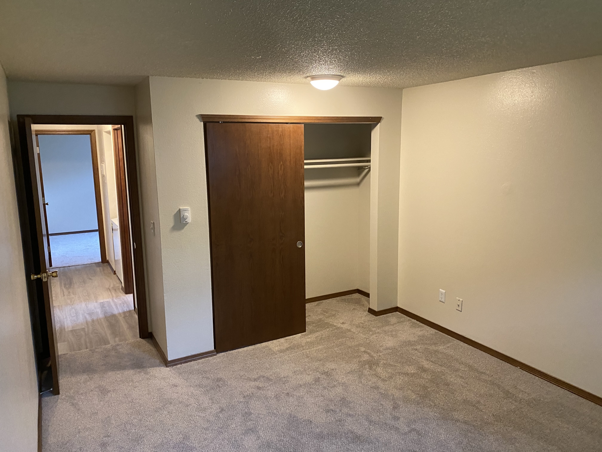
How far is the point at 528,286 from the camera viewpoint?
318 centimetres

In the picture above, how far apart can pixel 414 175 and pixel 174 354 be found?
2.60m

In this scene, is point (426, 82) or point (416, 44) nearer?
point (416, 44)

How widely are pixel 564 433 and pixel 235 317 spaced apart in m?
2.39

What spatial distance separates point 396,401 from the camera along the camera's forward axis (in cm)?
293

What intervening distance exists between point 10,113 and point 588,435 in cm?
428

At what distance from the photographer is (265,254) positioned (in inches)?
147

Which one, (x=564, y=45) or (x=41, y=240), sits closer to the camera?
(x=564, y=45)

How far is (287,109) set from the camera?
3.64m

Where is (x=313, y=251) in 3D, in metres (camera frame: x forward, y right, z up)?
(4.69, 0.13, -0.27)

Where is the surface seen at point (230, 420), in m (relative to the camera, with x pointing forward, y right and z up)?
(2.77, -0.44, -1.21)

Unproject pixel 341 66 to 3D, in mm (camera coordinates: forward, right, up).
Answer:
(2762, 251, 992)

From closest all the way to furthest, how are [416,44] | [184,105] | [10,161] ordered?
[416,44]
[10,161]
[184,105]

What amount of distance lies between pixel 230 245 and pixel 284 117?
1.13 m

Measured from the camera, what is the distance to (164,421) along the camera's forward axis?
2.78 metres

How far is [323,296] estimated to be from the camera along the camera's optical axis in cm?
485

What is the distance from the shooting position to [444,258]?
3.87 m

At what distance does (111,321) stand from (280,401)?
2338 millimetres

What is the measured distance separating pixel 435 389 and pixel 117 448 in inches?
80.7

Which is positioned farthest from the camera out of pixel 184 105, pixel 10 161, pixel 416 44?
pixel 184 105

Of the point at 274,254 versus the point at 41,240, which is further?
the point at 274,254

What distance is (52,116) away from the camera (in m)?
3.33

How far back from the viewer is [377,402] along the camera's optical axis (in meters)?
2.93
